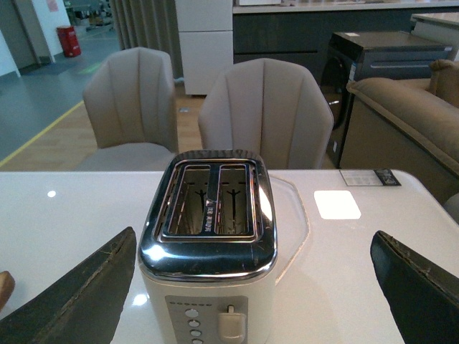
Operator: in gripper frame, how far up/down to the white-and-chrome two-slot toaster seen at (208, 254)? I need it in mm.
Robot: down: 141
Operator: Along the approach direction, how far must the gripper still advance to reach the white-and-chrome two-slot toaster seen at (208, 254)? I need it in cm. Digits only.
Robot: 13.1
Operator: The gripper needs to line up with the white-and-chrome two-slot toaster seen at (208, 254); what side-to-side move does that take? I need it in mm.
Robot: left: 30
